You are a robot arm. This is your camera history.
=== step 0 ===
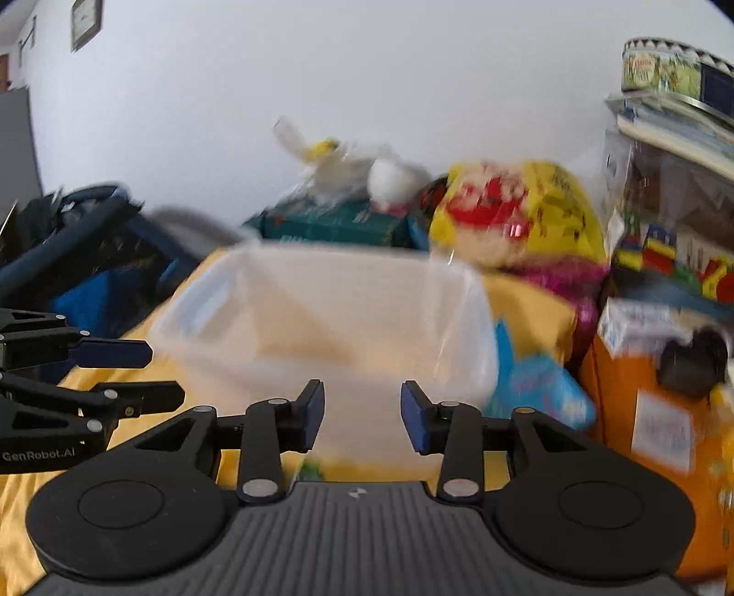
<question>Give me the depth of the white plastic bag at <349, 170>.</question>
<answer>About 603 millimetres</answer>
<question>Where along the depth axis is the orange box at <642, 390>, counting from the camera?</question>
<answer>About 242 millimetres</answer>
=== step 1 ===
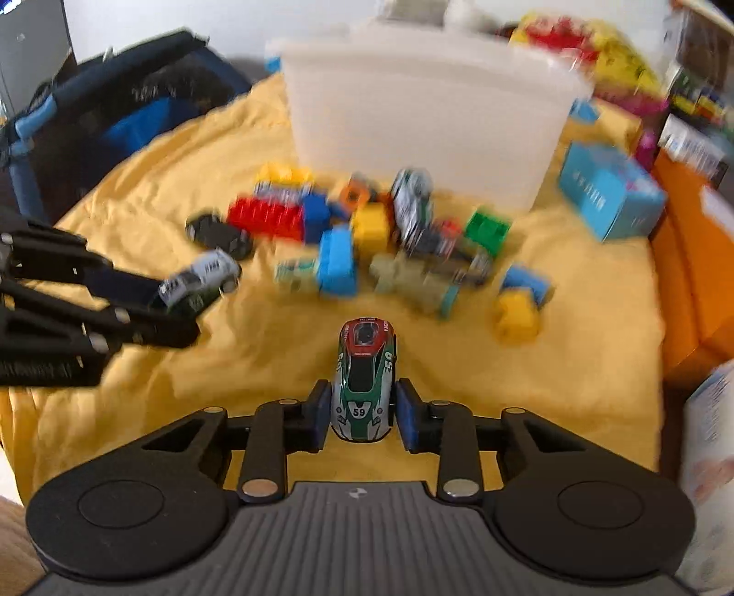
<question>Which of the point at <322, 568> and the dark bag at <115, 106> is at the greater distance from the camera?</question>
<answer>The dark bag at <115, 106></answer>
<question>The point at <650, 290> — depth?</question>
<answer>About 223 millimetres</answer>
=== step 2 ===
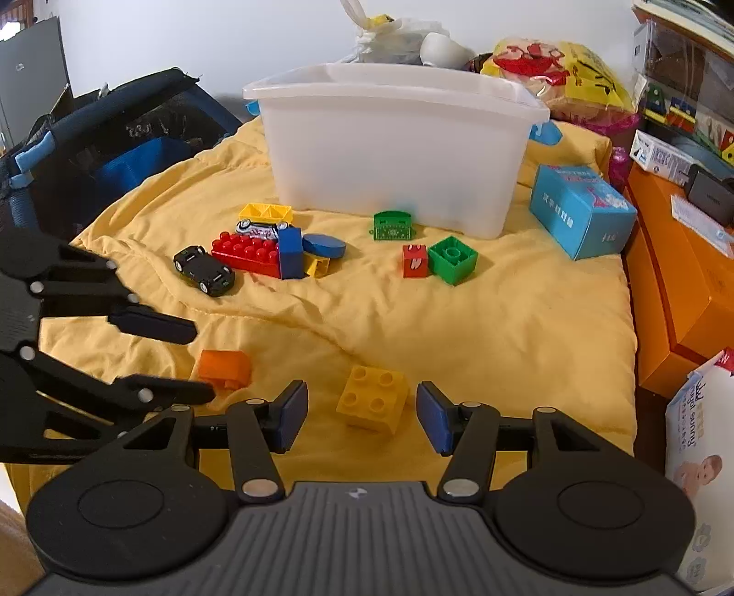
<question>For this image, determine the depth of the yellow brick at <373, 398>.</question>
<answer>About 183 millimetres</answer>
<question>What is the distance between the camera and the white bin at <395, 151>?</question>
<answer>About 276 millimetres</answer>
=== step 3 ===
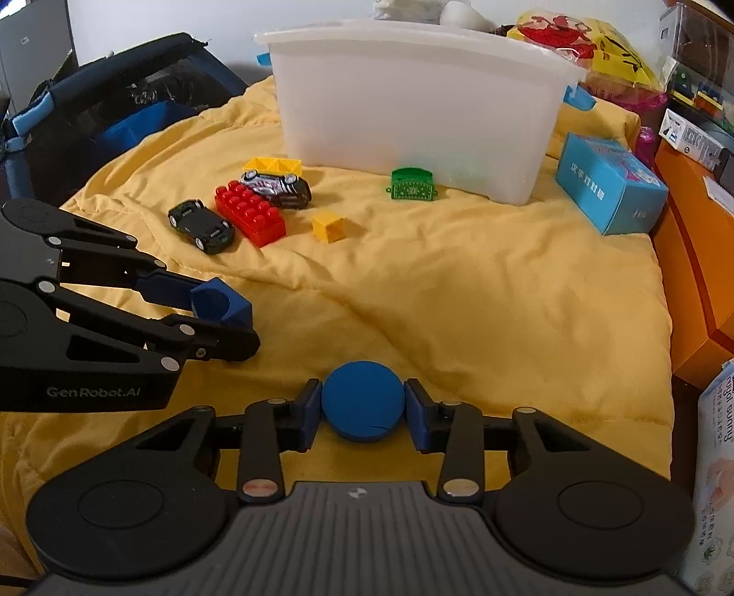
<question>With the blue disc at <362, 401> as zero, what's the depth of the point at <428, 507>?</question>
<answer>About -86 millimetres</answer>
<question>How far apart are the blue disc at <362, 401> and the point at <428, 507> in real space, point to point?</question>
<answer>About 87 millimetres</answer>
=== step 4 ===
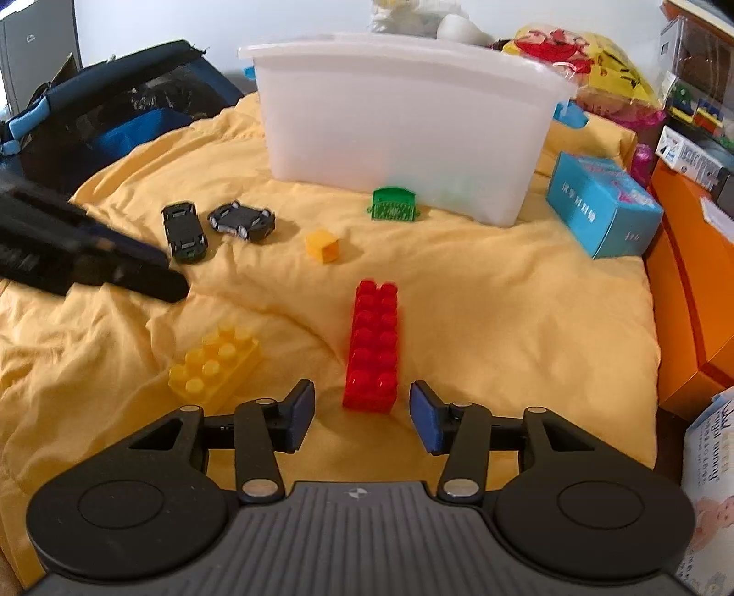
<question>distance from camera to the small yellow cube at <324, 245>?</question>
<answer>About 231 millimetres</answer>
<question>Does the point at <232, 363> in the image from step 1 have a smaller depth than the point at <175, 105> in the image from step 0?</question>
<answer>Yes</answer>
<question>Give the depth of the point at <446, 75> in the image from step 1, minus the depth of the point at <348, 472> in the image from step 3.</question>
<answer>67 millimetres</answer>
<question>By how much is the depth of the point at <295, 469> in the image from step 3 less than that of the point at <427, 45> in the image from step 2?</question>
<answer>379 millimetres</answer>
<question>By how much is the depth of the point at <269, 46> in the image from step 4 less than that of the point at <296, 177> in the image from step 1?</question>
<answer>97 millimetres</answer>
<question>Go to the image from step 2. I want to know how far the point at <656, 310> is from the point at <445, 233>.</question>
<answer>About 216 millimetres</answer>
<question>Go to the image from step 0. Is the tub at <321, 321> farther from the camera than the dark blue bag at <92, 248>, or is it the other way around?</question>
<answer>The dark blue bag</answer>
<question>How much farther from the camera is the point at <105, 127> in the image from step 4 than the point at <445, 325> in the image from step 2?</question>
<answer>309 millimetres</answer>
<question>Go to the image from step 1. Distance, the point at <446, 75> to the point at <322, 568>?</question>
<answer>About 279 millimetres</answer>
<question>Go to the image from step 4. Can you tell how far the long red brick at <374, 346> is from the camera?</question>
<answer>About 169 millimetres</answer>
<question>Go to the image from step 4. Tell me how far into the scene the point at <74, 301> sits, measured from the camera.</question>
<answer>About 200 millimetres</answer>
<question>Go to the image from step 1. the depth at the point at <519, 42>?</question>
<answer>About 346 millimetres</answer>
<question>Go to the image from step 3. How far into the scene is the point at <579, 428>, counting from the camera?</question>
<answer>About 145 millimetres</answer>
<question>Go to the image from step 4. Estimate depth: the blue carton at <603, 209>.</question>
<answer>About 239 millimetres</answer>
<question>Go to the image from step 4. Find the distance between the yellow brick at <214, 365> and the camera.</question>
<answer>About 153 millimetres</answer>
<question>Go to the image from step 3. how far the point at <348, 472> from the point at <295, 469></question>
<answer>About 24 millimetres</answer>
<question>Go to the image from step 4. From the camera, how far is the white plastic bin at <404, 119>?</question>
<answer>About 232 millimetres</answer>
